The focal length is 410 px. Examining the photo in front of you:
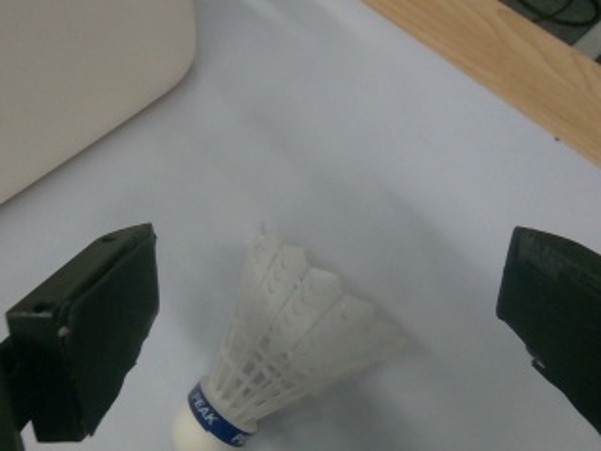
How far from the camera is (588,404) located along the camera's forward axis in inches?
2.75

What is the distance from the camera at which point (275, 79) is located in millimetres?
219

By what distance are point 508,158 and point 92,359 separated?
0.684 ft

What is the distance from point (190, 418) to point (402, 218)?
0.401ft

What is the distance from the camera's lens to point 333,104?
216mm

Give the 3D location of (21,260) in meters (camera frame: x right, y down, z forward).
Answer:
(-0.118, 0.015, 0.168)

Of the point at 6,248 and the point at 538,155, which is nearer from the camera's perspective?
the point at 6,248

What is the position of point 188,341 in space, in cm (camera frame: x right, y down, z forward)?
(-4.5, 4.6, 16.2)

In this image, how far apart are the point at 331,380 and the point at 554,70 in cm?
25.6

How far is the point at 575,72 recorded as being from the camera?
0.27 meters

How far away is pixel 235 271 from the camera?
0.17 m

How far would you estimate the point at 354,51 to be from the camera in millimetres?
233

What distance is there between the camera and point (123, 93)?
17.4cm

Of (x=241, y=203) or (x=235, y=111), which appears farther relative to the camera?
(x=235, y=111)

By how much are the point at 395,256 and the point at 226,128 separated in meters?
0.10

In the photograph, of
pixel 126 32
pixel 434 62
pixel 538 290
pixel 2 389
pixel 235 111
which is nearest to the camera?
pixel 2 389

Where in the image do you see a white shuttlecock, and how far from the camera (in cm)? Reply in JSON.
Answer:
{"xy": [284, 365], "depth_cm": 12.4}

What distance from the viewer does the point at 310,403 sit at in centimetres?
15.6
